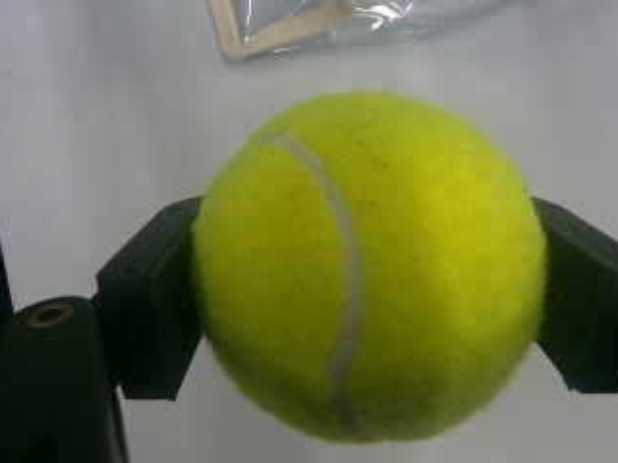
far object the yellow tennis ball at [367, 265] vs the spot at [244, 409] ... spot at [244, 409]
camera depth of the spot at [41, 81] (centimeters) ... 23.0
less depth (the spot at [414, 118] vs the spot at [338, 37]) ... spot at [414, 118]
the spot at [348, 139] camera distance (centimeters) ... 7.3
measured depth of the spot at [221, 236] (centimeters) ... 7.6
